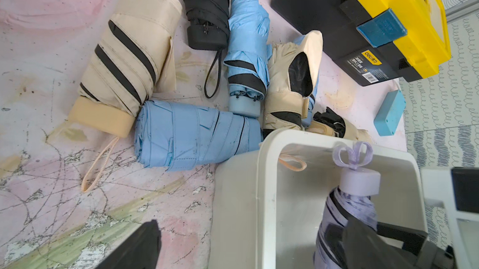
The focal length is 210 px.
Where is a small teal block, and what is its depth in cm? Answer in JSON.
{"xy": [392, 108], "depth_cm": 57.7}
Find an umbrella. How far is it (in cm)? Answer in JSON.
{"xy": [245, 61], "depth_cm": 29.5}
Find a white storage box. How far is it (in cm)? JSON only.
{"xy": [270, 200], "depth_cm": 15.8}
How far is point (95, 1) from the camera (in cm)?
24.7
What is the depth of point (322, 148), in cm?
20.6
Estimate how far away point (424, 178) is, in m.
0.183
